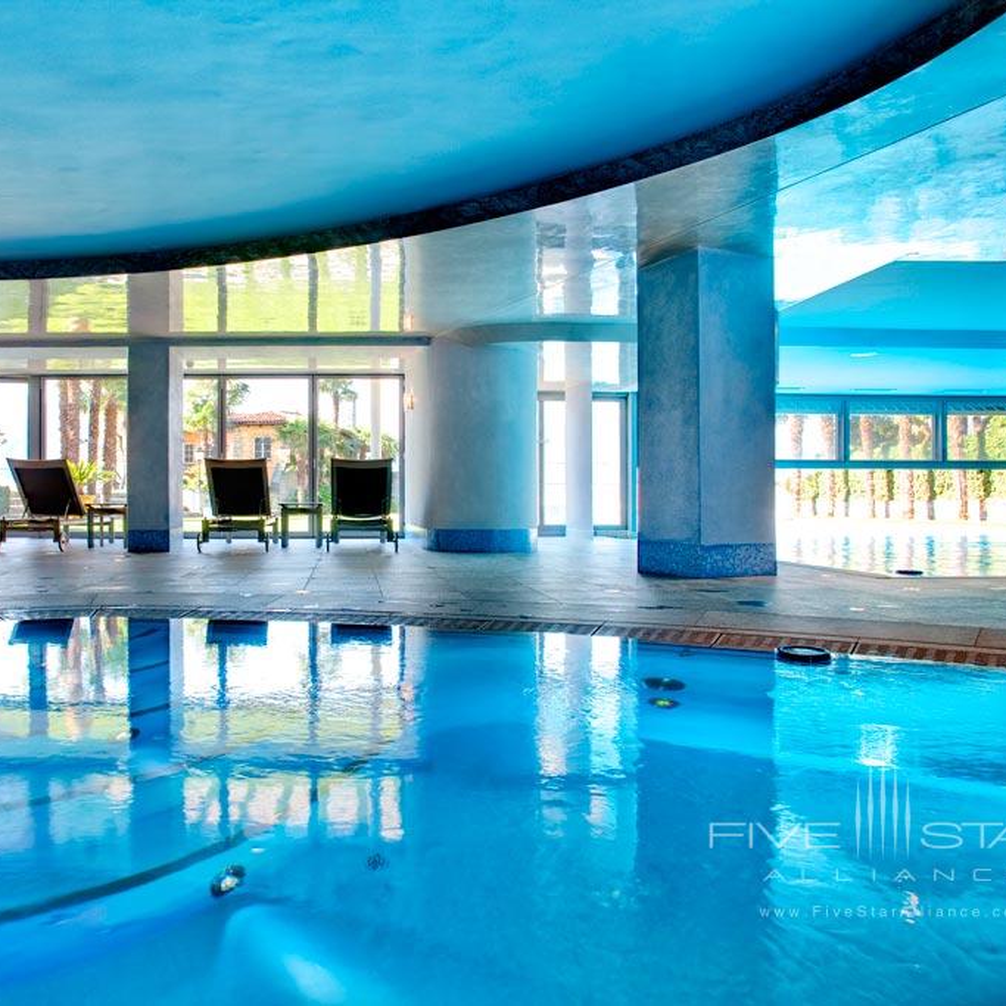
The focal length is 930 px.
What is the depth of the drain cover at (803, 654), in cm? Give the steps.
Edges: (775, 653), (832, 656)
Real size: about 27.2 cm
Size in pixels = sqrt((832 - 775)^2 + (656 - 653)^2) = 57 px
Distance from the camera = focal length * real size / size in pixels = 930 * 27.2 / 57 = 443.8 cm
